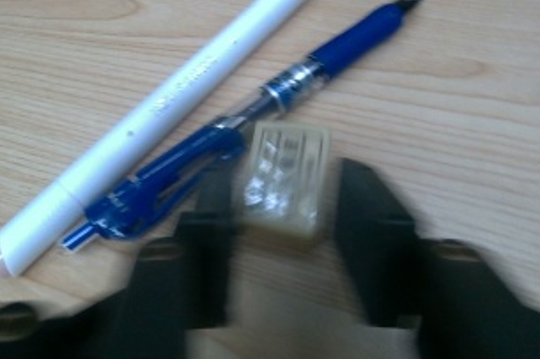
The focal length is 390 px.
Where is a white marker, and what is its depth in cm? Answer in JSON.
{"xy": [30, 232], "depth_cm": 10.4}
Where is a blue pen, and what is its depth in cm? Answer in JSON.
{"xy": [130, 211], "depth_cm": 10.8}
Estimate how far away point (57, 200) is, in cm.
10.8
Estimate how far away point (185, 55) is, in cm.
14.5
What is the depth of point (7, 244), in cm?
10.2
